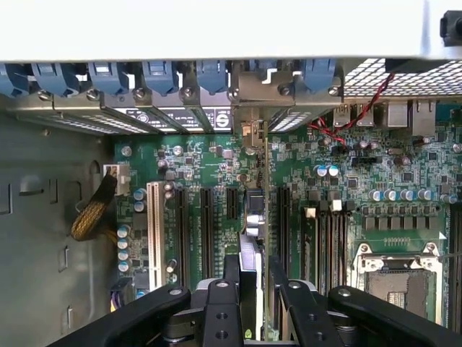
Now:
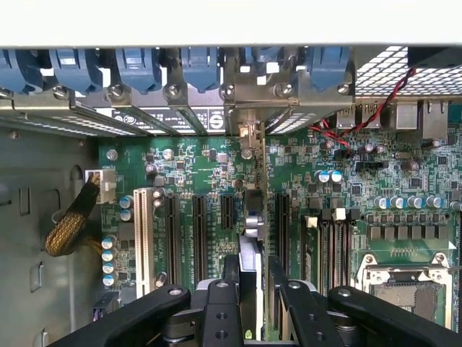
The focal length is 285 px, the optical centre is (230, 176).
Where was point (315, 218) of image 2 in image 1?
[314, 209]
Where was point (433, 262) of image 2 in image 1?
[424, 251]
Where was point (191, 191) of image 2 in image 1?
[199, 184]
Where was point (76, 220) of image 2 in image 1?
[99, 208]
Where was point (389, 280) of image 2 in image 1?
[383, 268]
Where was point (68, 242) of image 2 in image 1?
[91, 228]
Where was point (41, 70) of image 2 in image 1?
[77, 76]
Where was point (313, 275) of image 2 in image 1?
[312, 261]
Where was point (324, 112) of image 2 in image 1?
[318, 111]
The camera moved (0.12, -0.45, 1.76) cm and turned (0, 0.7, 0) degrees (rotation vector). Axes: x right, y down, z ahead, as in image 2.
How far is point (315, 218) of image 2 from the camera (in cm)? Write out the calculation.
Same point in image 1: (314, 209)
Lens distortion: small
With the camera's turn undone = (314, 209) rotated by (0, -0.7, 0) degrees = (310, 209)
Disparity in y = 209 − 218 = -9 px, too small to triangulate
Estimated depth ≈ 19.6 cm
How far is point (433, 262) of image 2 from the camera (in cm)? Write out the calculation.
Same point in image 1: (424, 251)
Lens distortion: small
With the camera's turn undone = (424, 251) rotated by (0, -0.7, 0) degrees = (419, 250)
Disparity in x = 419 − 433 = -14 px
Pixels from centre = 419 − 230 = 189 px
Depth = (focal length × move right − pixels from centre × move ahead) ÷ disparity = (285 × 0.12 − 189 × 1.76) ÷ (-14) = (34.2 − 332.64) ÷ (-14) = -298.44 ÷ (-14) = 21.3 cm
